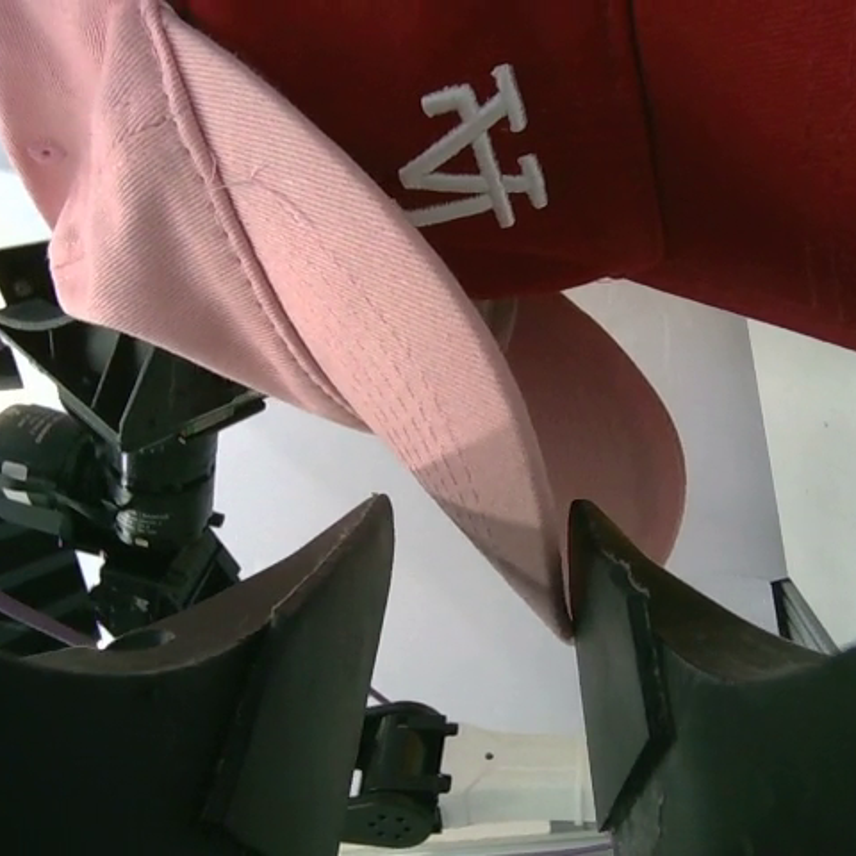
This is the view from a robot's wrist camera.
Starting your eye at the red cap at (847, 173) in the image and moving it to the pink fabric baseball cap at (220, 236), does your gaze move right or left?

Left.

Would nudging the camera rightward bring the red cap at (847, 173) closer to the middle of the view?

Yes.

